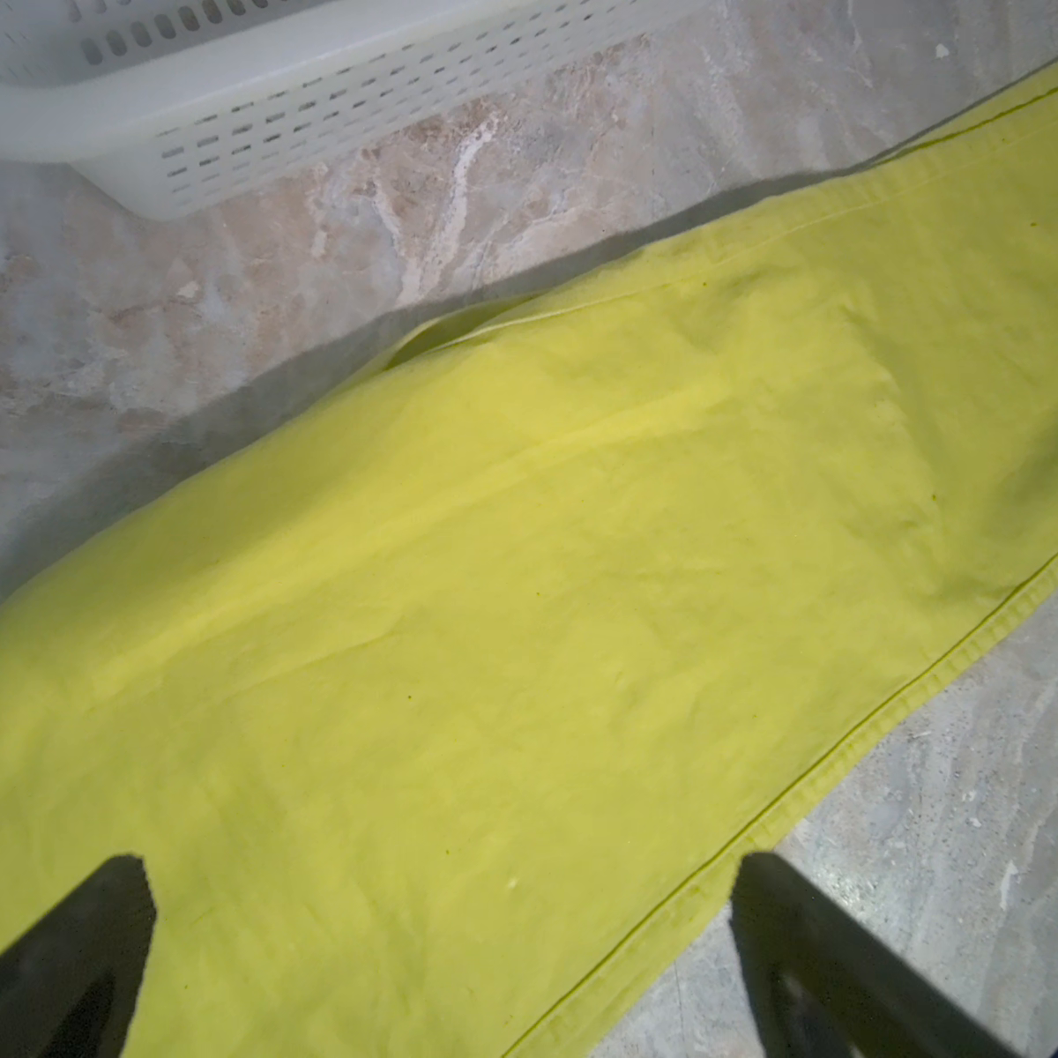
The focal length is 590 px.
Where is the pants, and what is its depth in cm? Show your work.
Position in the image: (521, 597)
Endpoints: (357, 380), (701, 926)
Size in the image = √((701 − 357)² + (926 − 380)²) = 645 px
Actual size ≈ 26.1 cm
Depth = focal length × actual size ÷ size in the image = 590 × 26.1 ÷ 645 = 23.9 cm
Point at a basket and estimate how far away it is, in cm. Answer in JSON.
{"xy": [199, 100], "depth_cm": 13.5}
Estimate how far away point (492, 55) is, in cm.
20.9
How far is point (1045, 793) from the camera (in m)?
0.309
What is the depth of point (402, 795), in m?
0.231
